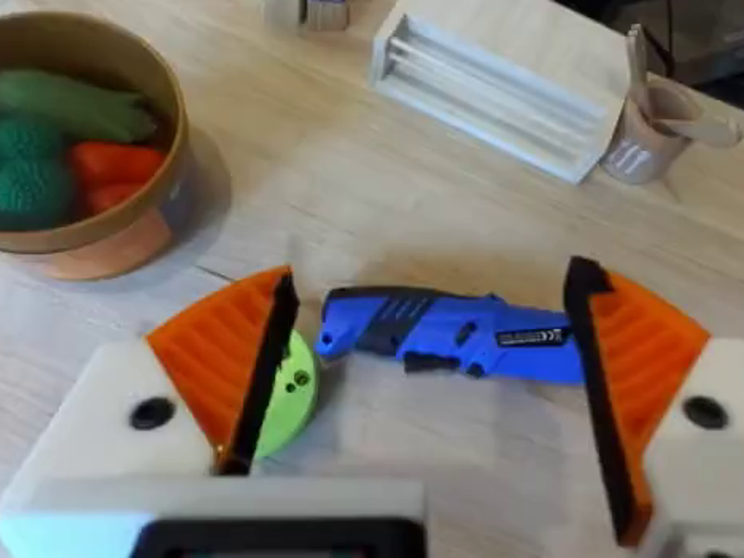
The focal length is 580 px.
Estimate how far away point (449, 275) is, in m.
0.419
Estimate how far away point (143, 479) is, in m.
0.102
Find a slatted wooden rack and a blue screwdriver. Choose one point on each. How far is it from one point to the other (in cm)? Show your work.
Slatted wooden rack: pixel (511, 83), depth: about 44.5 cm
Blue screwdriver: pixel (449, 331), depth: about 35.9 cm
Difference across the image: about 18.8 cm
Depth difference = 44.5 - 35.9 = 8.6 cm
Straight-line distance = sqrt(difference across the image^2 + depth difference^2) = sqrt(18.8^2 + 8.6^2) = 20.7 cm
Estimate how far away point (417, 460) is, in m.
0.364
